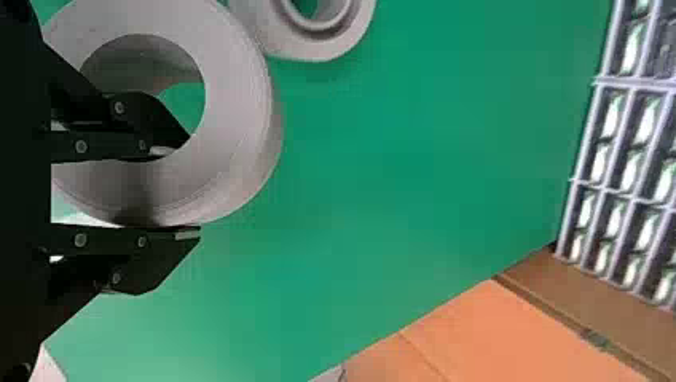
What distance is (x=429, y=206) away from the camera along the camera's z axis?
420 mm

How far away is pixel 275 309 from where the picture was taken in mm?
355

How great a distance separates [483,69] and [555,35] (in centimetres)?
13.3

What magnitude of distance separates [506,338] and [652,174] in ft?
1.109

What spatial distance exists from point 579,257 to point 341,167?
1.694 ft

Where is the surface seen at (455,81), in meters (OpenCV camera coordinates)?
(0.127, -0.123, 0.376)

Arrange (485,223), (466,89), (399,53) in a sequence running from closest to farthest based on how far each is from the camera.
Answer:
(399,53), (466,89), (485,223)

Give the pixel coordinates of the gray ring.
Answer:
(239, 159)

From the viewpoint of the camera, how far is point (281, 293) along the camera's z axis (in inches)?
13.84

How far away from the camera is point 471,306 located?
650 millimetres

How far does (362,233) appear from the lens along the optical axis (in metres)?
0.379

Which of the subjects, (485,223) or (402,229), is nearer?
(402,229)

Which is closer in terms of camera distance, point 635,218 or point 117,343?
point 117,343

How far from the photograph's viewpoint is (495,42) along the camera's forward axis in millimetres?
387

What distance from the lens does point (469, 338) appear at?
26.70 inches

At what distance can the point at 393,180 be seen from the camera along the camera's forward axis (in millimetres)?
376

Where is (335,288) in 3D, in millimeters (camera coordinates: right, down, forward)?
(-4, 107, 387)

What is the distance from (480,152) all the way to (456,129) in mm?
59
